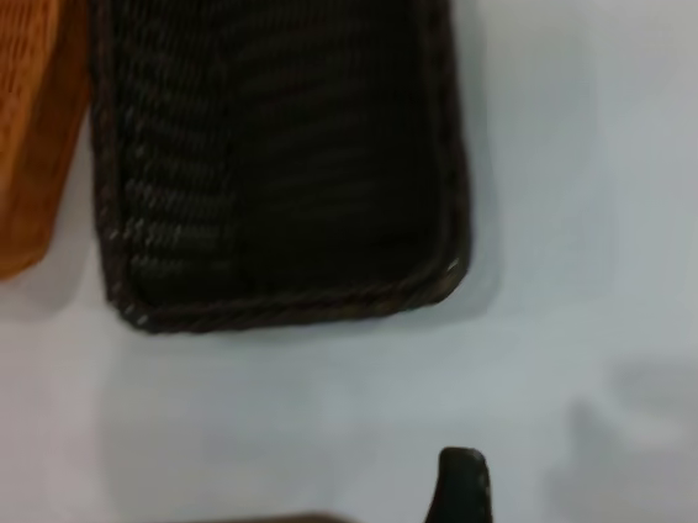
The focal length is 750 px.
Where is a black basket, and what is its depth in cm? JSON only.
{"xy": [273, 167], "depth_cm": 49.0}
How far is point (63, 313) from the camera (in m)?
0.518
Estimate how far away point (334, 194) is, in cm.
47.8
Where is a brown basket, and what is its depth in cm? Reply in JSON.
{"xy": [31, 131], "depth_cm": 47.0}
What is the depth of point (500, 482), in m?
0.441
